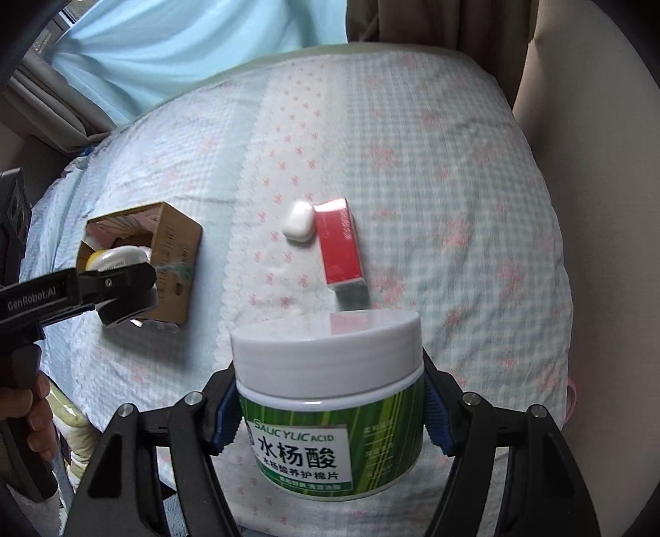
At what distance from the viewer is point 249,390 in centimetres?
6.9

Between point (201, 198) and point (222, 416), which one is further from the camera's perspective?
point (201, 198)

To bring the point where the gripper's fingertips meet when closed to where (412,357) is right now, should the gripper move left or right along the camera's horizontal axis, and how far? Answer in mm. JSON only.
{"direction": "right", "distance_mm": 23}

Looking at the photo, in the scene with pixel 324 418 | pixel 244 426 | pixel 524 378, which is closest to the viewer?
pixel 324 418

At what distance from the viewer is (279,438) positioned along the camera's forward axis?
0.197ft

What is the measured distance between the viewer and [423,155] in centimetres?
32.5

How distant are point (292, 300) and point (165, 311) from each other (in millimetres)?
190

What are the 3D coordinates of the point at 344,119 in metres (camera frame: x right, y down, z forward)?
(0.023, -0.278, 0.367)

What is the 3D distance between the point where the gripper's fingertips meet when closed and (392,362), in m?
0.07

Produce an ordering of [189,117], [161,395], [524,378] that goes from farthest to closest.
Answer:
[189,117], [161,395], [524,378]

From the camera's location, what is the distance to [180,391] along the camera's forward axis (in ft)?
1.07

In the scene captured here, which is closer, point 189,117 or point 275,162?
point 275,162

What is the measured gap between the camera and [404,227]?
1.020 feet

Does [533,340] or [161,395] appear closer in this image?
[533,340]

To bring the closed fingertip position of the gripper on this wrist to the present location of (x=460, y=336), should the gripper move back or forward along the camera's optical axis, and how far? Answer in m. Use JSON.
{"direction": "forward", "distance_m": 0.140}

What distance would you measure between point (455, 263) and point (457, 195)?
0.324 ft

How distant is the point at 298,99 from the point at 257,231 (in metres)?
0.29

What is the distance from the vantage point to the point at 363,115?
0.36m

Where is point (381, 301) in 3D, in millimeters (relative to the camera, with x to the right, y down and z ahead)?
(60, 22, 300)

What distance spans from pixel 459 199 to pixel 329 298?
22.2cm

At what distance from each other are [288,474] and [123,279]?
0.15 meters

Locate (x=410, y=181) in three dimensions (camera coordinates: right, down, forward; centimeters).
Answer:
(11.1, -14.1, 32.1)

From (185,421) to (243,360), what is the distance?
0.03 metres

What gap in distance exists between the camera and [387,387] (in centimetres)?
6.1

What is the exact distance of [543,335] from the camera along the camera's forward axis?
24.2 centimetres

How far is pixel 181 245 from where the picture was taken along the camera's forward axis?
1.101ft

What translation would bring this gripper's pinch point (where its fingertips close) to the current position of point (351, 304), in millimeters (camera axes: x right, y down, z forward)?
(24, -10, 179)
